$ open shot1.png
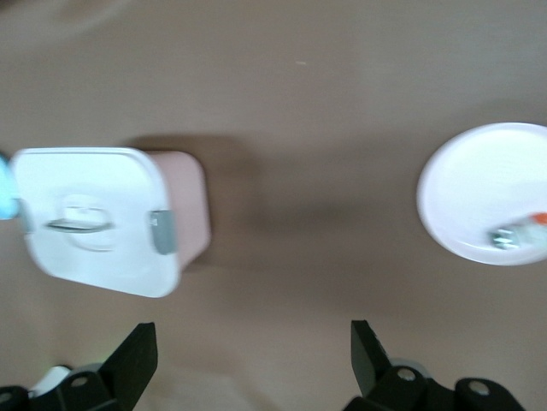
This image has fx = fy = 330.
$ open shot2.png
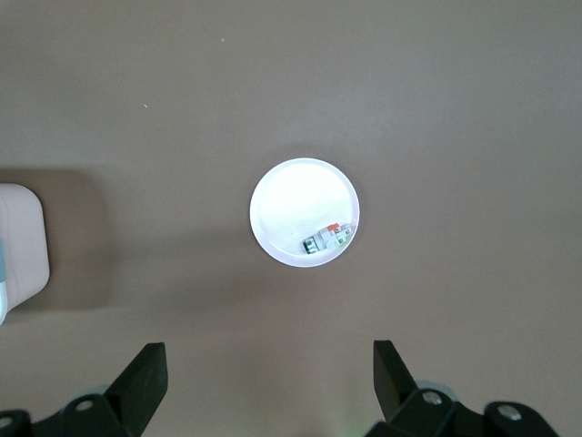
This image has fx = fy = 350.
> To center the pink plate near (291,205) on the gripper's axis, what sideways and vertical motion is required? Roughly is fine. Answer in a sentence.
The gripper is lined up with the pink plate near (291,205) once it moves 0.01 m to the right and 0.03 m up.
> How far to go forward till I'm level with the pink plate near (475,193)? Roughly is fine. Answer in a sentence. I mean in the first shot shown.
The forward distance from the fingertips along the gripper's axis to the pink plate near (475,193) is 0.28 m.
